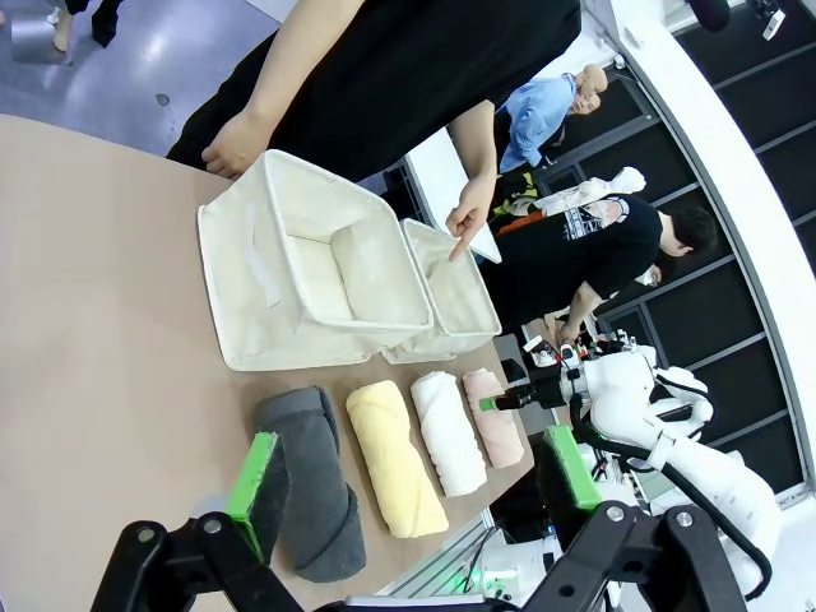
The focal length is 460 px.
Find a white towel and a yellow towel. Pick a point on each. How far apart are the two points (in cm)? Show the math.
White towel: at (449, 436), depth ≈ 73.5 cm
Yellow towel: at (412, 510), depth ≈ 56.3 cm
Offset in the image plane ≈ 8.3 cm
Depth offset = 73.5 - 56.3 = 17.2 cm
Distance = √(offset in the image plane² + depth offset²) = √(8.3² + 17.2²) = 19.1 cm
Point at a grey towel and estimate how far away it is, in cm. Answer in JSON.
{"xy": [321, 532], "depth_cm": 41.8}
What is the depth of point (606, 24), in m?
4.328
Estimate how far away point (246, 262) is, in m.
0.493
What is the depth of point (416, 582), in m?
0.791
